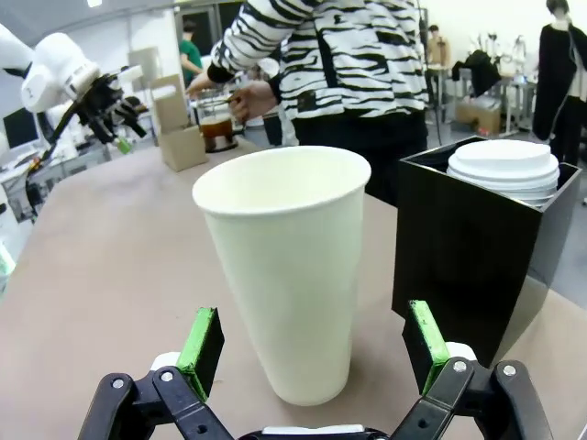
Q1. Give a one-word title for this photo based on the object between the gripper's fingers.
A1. Cup

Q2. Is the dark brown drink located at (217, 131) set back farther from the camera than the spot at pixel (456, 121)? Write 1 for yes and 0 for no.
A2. 0

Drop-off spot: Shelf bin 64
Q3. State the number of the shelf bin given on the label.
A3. The label gives shelf bin 64.

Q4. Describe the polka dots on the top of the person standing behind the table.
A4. The top has black and white zebra-like stripes, not polka dots.

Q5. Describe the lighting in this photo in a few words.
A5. Bright indoor lighting

